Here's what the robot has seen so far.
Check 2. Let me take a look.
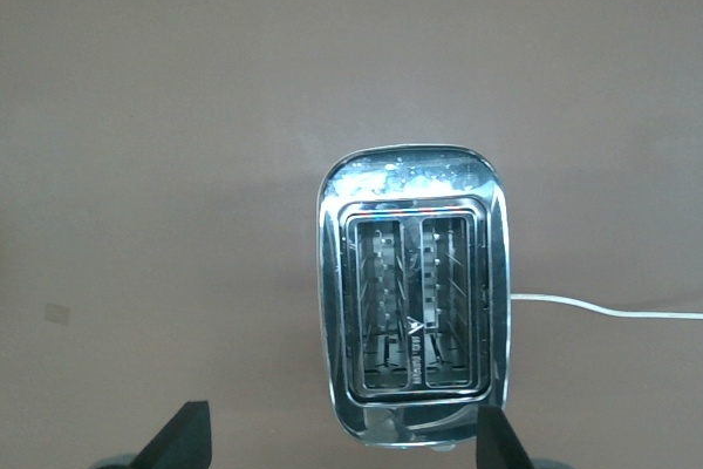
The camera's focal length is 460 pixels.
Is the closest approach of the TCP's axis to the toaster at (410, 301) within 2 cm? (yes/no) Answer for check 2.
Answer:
no
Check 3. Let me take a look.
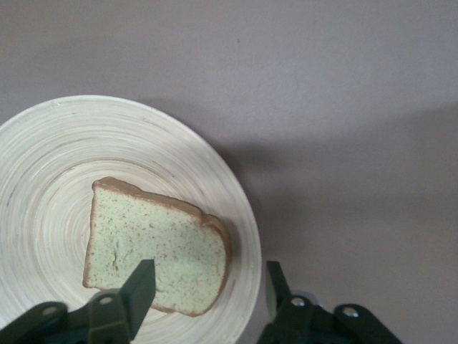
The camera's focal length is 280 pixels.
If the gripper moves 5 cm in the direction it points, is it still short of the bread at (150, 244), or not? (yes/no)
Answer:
yes
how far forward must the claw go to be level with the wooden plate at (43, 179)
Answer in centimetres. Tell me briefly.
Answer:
The axial distance from the jaws to the wooden plate at (43, 179) is 10.9 cm.
